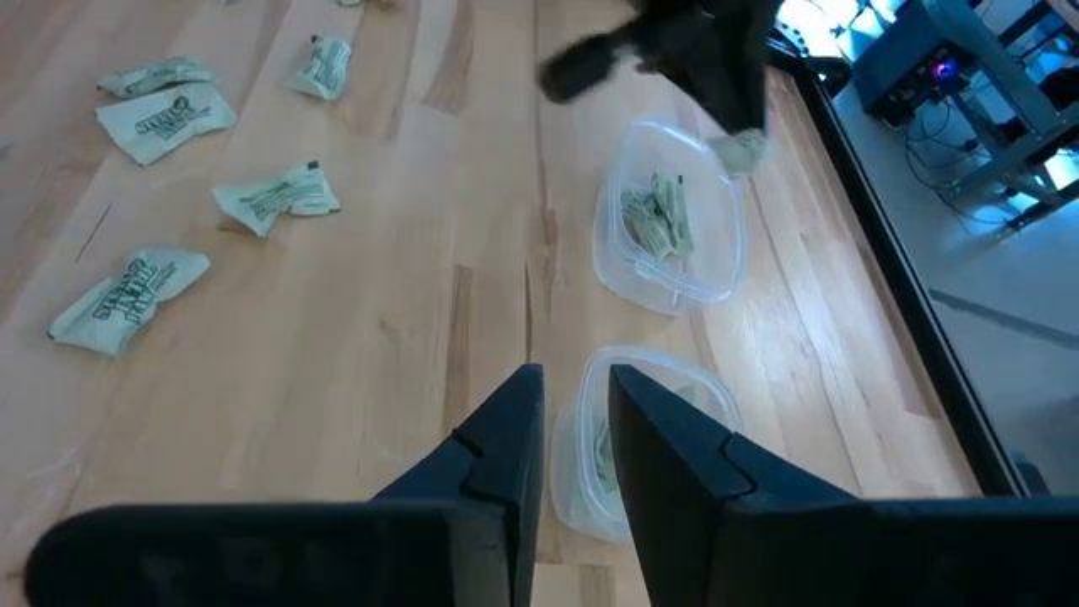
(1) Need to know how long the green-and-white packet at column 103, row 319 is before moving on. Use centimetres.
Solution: 5.5 centimetres.
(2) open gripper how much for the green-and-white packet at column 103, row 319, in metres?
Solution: 0.024 metres.
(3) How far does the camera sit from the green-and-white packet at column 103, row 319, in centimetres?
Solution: 21.5 centimetres.
